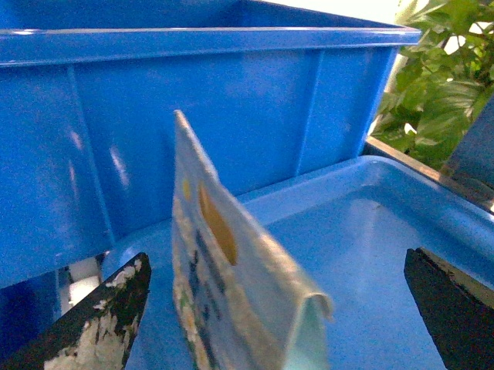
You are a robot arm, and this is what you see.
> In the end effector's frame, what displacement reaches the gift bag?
Left by 1.0 cm, down by 1.6 cm, back by 0.6 cm
